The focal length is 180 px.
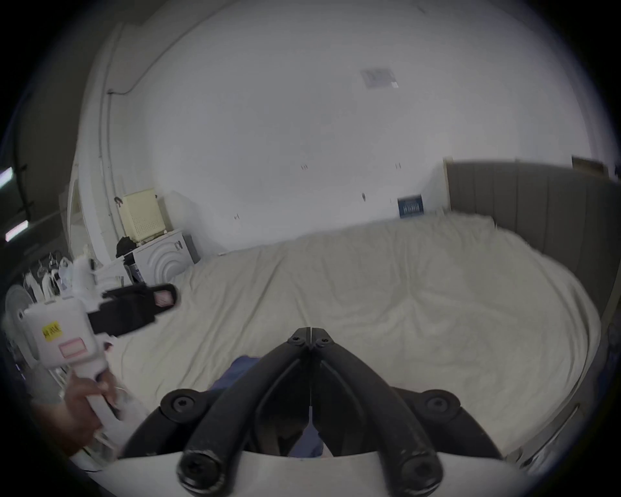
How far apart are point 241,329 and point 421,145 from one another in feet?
4.549

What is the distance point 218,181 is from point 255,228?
0.514 metres

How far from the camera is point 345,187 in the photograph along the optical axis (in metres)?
1.161

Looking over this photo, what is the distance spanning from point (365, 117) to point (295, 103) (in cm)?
48.1

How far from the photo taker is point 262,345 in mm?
408

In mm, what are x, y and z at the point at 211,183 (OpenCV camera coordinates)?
(-830, -543, 1337)

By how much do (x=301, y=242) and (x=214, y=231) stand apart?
34.98 inches

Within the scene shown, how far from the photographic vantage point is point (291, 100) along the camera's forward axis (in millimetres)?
990

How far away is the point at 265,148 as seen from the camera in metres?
1.158

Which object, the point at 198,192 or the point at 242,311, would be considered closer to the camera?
the point at 242,311

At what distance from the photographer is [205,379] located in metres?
0.317

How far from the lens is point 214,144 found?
1.202 metres

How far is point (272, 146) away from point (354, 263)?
99.9 cm

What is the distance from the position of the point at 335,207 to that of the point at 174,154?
62.78 inches

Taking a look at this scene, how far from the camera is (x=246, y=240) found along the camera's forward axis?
4.776 ft

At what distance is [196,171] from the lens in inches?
51.83

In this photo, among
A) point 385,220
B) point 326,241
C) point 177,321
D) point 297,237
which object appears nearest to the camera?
point 177,321

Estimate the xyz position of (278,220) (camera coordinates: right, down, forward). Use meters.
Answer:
(-0.238, -0.212, 1.338)

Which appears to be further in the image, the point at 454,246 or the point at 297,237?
the point at 297,237

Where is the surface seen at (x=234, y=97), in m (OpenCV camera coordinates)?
(-0.582, -1.163, 1.023)

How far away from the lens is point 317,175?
1.169 m

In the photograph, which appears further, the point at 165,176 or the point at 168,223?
the point at 168,223

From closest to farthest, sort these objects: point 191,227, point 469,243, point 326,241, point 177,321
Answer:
1. point 469,243
2. point 177,321
3. point 326,241
4. point 191,227
